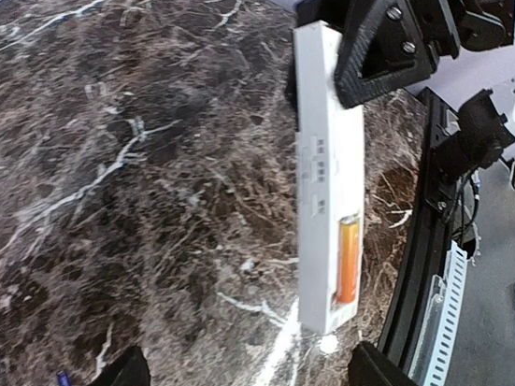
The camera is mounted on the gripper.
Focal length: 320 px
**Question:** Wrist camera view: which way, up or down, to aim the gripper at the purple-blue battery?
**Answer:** The gripper should go down.

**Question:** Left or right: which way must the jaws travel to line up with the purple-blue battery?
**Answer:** The answer is left.

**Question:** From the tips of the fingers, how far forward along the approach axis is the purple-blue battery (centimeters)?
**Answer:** 5.9 centimetres more.

